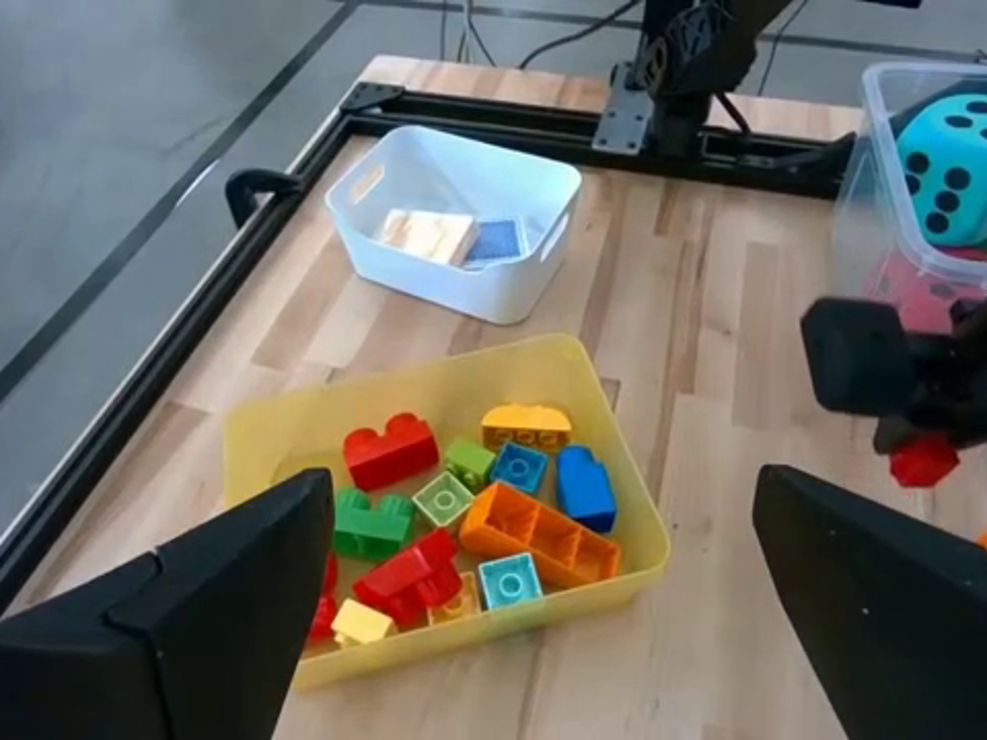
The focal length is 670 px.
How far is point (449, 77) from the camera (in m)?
0.835
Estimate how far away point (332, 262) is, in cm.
64.3
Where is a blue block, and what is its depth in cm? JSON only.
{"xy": [587, 500], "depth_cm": 43.7}
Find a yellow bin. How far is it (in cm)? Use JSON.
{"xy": [288, 430], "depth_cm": 48.4}
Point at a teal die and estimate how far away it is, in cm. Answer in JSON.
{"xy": [979, 140], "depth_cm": 45.1}
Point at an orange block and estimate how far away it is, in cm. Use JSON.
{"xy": [513, 525], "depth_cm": 41.9}
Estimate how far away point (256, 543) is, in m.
0.078
